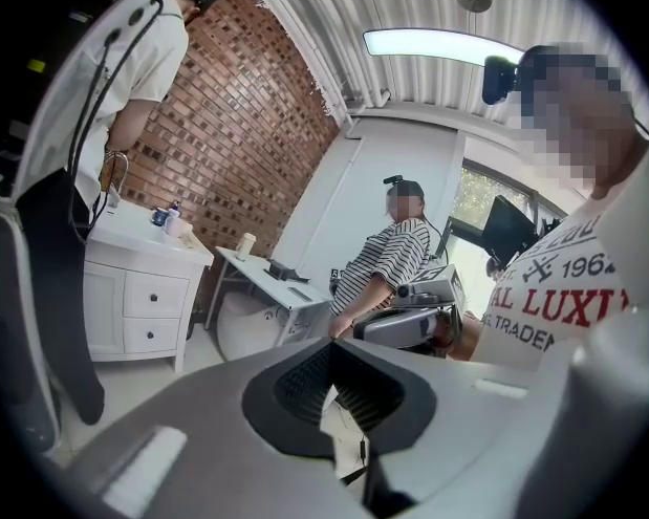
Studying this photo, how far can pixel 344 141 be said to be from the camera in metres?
1.906

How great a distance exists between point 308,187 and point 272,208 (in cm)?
58.5

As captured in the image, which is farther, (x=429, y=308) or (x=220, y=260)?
(x=220, y=260)

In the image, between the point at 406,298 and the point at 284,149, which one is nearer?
the point at 406,298

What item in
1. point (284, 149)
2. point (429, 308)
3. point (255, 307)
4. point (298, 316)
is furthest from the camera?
point (284, 149)

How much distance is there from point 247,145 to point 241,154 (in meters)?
0.104

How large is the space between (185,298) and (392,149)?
236.7 centimetres

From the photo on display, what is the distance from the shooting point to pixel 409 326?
5.81 inches

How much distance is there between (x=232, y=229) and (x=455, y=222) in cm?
220.2

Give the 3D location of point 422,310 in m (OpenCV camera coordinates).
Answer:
(0.116, 0.062, 0.165)

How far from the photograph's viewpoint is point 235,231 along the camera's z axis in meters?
1.378

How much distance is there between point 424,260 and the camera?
680mm

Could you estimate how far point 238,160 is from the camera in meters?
1.124

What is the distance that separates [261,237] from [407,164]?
5.995 ft

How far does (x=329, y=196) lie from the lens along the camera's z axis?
68.52 inches

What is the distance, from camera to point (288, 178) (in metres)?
1.660

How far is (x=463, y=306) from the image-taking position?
0.185 metres

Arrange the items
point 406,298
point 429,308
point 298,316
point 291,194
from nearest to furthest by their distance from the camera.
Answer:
point 429,308, point 406,298, point 298,316, point 291,194

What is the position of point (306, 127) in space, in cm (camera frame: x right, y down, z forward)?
(-21.9, -154.8, 151.8)

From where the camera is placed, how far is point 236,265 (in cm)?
100.4

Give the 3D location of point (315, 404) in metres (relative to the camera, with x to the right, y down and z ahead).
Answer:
(-0.007, 0.093, 0.080)

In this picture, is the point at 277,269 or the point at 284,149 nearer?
the point at 277,269

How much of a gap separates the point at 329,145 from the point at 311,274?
1841 millimetres
